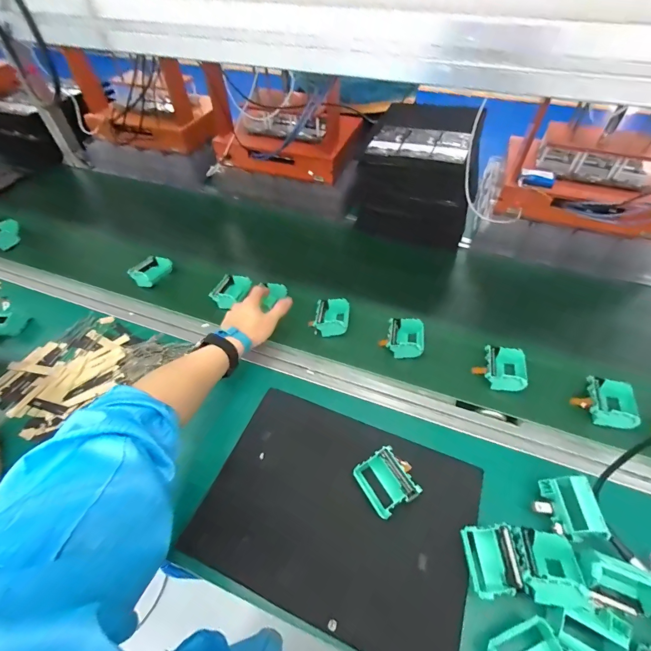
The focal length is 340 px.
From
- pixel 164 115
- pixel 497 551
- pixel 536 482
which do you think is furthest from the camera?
pixel 164 115

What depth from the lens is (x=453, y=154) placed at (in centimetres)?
71.5

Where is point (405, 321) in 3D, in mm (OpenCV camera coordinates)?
(149, -8, 636)

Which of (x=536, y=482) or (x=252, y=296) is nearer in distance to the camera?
(x=536, y=482)

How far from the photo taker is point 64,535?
230 millimetres

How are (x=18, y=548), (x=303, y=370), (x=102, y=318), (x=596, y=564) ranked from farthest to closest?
(x=102, y=318)
(x=303, y=370)
(x=596, y=564)
(x=18, y=548)

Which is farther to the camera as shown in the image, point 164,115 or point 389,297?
point 164,115

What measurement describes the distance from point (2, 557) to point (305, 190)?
0.867 meters

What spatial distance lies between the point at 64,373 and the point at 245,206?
0.596m

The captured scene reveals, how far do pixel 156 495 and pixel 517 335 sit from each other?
720 mm

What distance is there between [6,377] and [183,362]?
39.8 centimetres

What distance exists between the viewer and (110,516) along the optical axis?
26.4 centimetres

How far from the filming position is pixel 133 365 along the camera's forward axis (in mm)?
607

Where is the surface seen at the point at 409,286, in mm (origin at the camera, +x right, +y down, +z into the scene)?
(197, -92, 794)

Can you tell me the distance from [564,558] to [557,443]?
15.0 centimetres

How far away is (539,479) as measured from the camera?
46.9cm

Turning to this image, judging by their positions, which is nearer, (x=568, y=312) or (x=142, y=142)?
(x=568, y=312)

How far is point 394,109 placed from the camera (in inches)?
41.59

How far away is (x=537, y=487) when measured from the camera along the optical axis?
468 millimetres

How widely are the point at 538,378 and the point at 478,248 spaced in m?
0.315

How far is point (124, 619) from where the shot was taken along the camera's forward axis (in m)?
0.253

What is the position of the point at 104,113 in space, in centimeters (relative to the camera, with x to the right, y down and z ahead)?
(-66.9, -64.0, 103.1)

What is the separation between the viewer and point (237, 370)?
546 millimetres
